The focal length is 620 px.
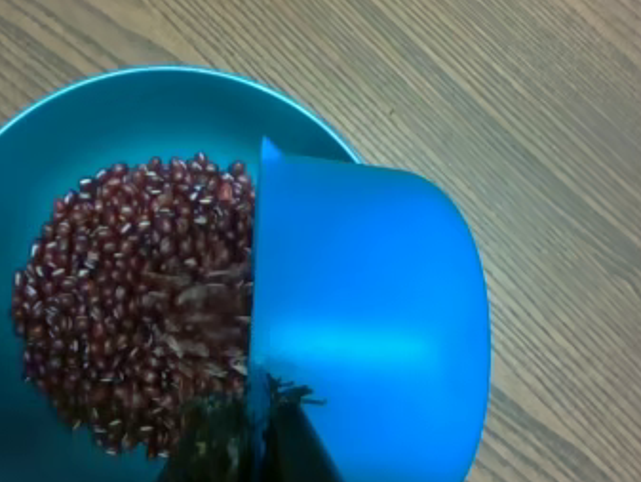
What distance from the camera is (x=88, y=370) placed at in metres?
0.244

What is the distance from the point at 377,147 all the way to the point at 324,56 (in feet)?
0.188

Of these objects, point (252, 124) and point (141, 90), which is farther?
point (252, 124)

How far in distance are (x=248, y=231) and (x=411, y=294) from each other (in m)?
0.162

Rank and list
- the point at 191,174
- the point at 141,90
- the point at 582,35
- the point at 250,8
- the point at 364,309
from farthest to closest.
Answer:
the point at 582,35
the point at 250,8
the point at 191,174
the point at 141,90
the point at 364,309

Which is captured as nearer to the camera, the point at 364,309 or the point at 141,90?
the point at 364,309

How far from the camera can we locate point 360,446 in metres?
0.103

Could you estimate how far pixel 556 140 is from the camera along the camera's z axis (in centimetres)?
34.4

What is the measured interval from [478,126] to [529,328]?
0.357 ft

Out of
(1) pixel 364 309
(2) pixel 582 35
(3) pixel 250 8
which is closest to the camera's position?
(1) pixel 364 309

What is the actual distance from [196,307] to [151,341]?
2.3cm

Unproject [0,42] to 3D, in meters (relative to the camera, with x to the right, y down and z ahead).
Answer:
(-0.167, -0.103, 0.302)

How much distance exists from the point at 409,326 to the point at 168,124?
0.170 metres

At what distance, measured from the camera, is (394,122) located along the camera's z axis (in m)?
0.331

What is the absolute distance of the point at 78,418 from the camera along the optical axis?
0.246 meters

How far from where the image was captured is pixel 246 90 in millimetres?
218

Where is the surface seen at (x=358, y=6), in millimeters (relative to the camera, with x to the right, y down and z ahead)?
(21, -129, 335)

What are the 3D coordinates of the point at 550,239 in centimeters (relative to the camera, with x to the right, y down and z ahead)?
(12.1, -0.2, 33.8)

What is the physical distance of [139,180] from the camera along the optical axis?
10.01 inches

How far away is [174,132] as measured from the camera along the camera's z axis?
247 millimetres

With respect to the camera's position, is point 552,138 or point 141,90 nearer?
point 141,90

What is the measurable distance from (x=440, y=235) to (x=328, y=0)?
0.256m

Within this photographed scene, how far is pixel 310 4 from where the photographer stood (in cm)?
33.1
